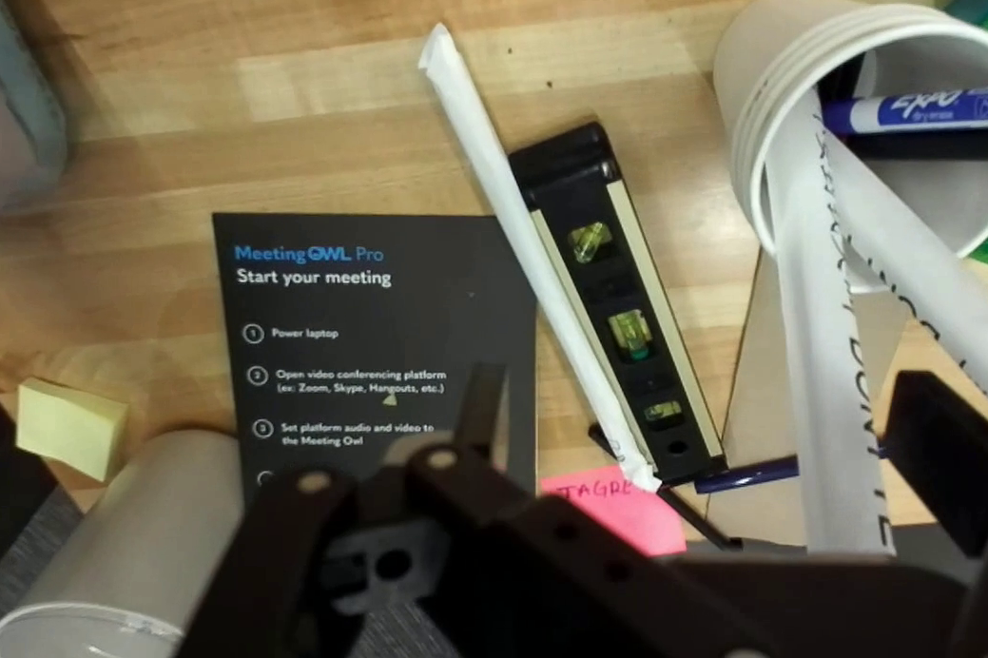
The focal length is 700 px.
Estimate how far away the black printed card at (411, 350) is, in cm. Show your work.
Actual size ≈ 14.5 cm
Opposite edges: (229, 357), (535, 346)
Size in pixels = √((535 - 229)² + (357 - 346)²) = 306 px
Depth = focal length · actual size / size in pixels = 700 · 14.5 / 306 = 33.2 cm
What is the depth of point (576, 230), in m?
0.30
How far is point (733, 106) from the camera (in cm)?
22.2
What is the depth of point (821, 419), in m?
0.16
